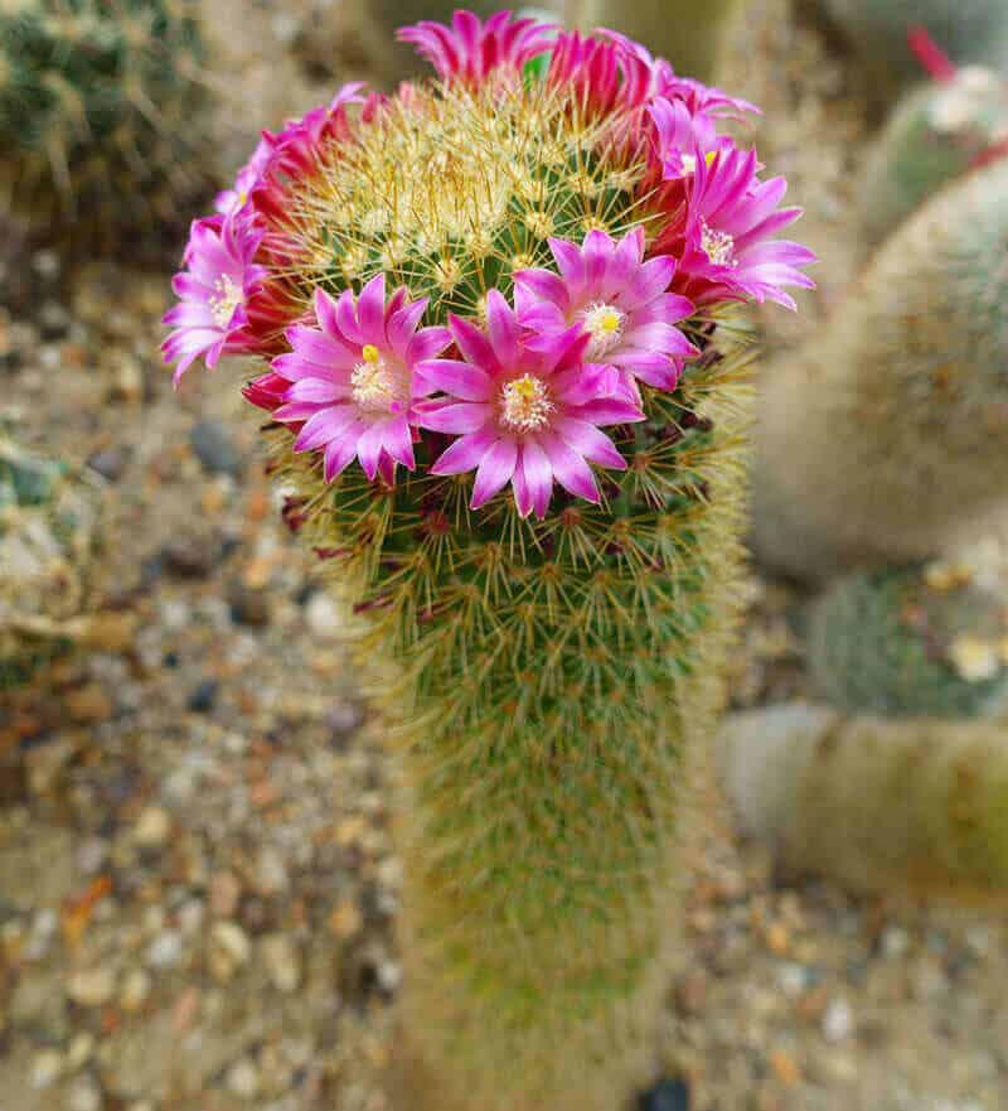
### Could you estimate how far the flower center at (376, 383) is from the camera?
15.1 centimetres.

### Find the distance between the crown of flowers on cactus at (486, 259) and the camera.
15.9 centimetres or so.

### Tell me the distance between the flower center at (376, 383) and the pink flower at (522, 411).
About 1.5 centimetres apart.

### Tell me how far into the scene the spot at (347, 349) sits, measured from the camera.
Roughly 15.3 centimetres.

